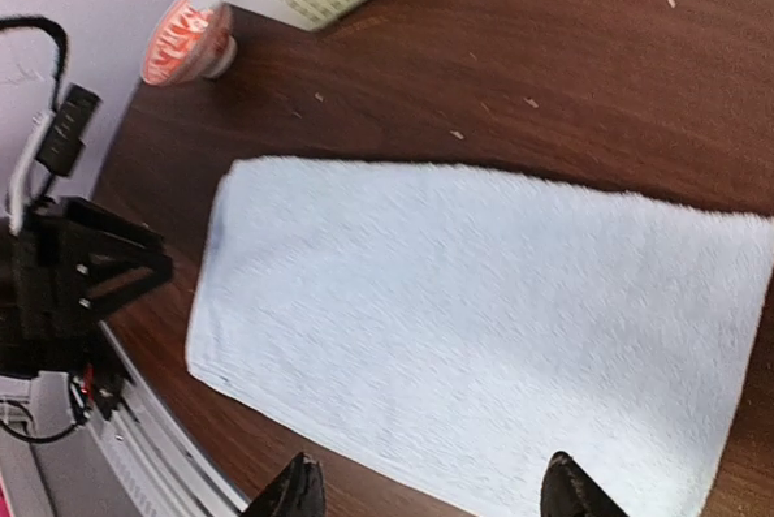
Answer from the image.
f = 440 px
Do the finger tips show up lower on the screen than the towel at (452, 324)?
yes

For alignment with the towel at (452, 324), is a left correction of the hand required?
no

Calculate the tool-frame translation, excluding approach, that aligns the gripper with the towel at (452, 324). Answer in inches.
right: 0.5, down: 1.7

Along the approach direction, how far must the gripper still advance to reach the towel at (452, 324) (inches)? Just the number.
5.0

